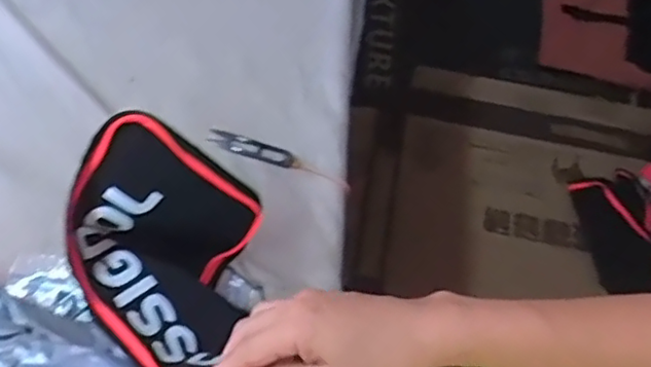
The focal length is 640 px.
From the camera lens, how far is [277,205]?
678 mm

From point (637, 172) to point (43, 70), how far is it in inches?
46.21

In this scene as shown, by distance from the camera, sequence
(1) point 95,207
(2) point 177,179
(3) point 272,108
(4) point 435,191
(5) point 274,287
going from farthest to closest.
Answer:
(4) point 435,191 > (3) point 272,108 > (5) point 274,287 > (2) point 177,179 > (1) point 95,207

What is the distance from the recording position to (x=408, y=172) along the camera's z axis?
1.318 metres

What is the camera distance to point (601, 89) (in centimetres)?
147.9

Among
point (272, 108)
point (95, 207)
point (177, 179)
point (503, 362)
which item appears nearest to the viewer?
point (503, 362)

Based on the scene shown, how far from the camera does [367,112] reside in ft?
4.304

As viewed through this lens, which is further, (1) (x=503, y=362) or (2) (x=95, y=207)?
(2) (x=95, y=207)

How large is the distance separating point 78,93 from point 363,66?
840 millimetres

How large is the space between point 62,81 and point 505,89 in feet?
3.333

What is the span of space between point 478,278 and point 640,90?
549mm

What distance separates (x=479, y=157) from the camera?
137.7 centimetres

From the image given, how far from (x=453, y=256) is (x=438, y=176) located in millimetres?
165

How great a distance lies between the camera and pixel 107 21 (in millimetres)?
732

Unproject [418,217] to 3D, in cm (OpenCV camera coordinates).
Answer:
(18.3, 6.6, 132.8)

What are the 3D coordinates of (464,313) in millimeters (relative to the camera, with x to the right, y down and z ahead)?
(85, 80, 420)

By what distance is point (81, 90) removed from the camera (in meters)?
0.691

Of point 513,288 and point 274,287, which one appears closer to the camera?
point 274,287

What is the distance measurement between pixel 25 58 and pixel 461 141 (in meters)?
0.919

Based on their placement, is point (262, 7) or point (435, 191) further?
point (435, 191)

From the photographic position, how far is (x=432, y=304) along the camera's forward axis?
42.8 centimetres

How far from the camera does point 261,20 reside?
747mm

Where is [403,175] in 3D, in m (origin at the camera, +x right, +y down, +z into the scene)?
(0.154, -0.018, 1.318)
